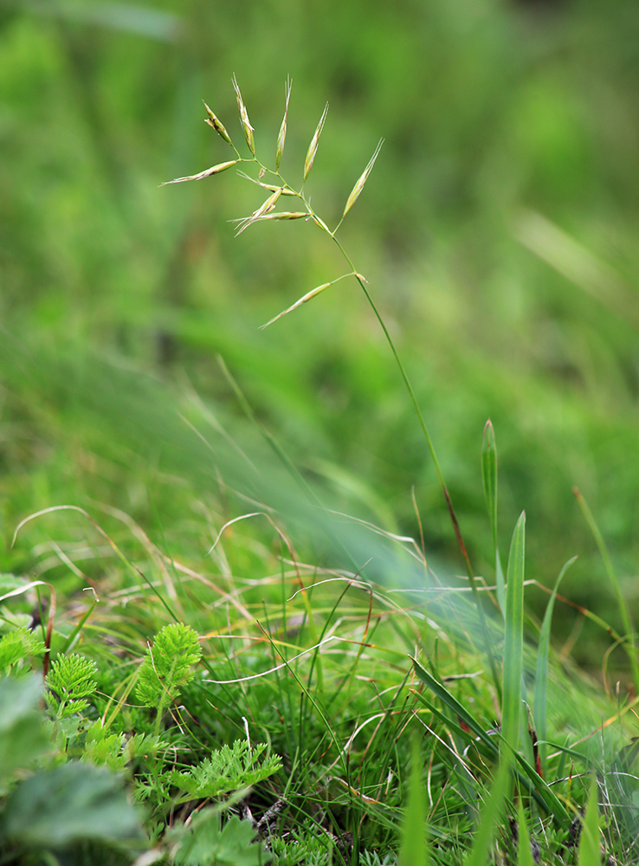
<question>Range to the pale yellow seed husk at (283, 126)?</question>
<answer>I'd estimate 0.216 m.</answer>
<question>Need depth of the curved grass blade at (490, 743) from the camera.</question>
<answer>Its depth is about 0.204 m.</answer>
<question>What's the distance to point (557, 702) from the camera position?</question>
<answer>0.245 m.</answer>
